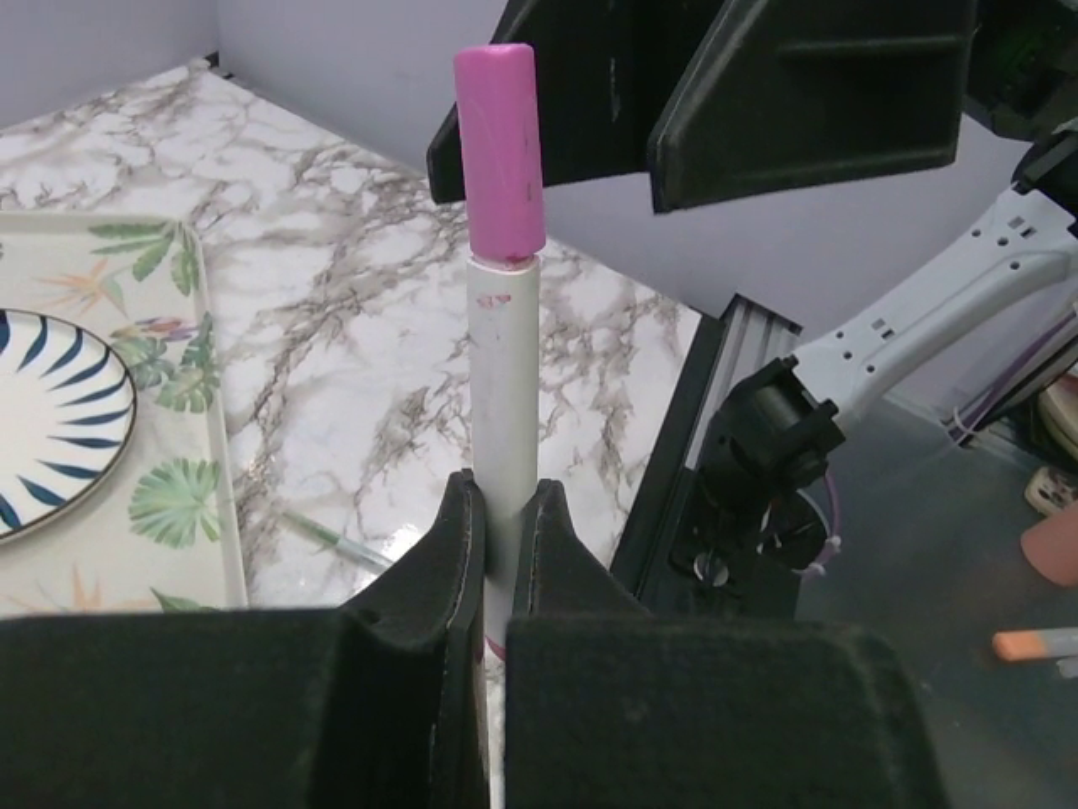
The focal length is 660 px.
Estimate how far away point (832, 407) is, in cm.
46.9
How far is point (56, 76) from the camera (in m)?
0.672
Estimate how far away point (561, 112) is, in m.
0.170
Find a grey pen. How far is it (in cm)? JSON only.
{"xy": [349, 548], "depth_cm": 46.9}
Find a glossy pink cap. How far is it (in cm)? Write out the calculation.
Position in the image: (496, 75)
Opposite edges: (493, 47), (507, 260)
Span in pixels = sqrt((507 - 493)^2 + (260 - 47)^2) = 213 px
Physical span: about 3.0 cm
Depth = focal length * physical span / span in pixels = 660 * 3.0 / 213 = 9.3 cm
